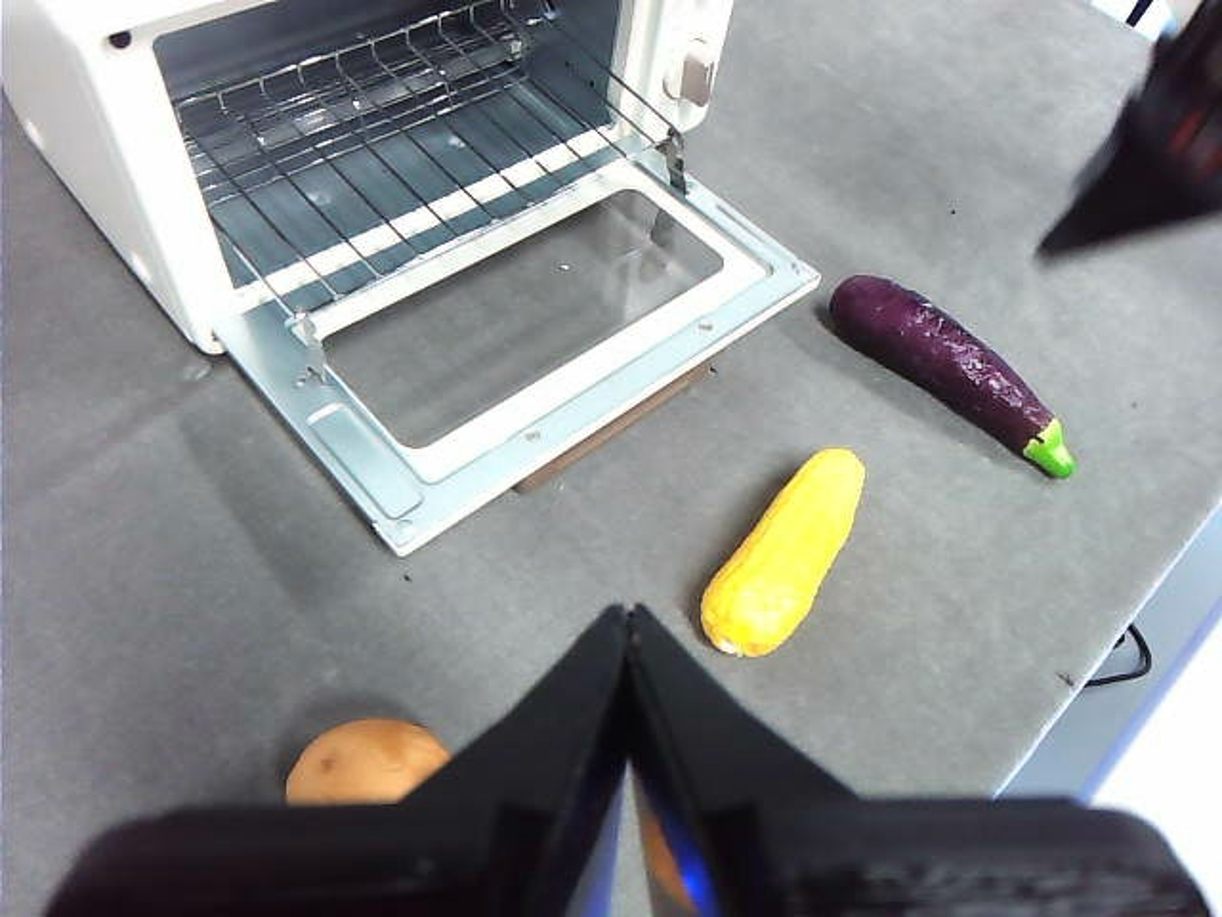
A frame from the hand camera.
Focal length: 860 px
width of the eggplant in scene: 0.040 m
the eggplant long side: 0.154 m
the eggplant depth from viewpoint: 0.521 m
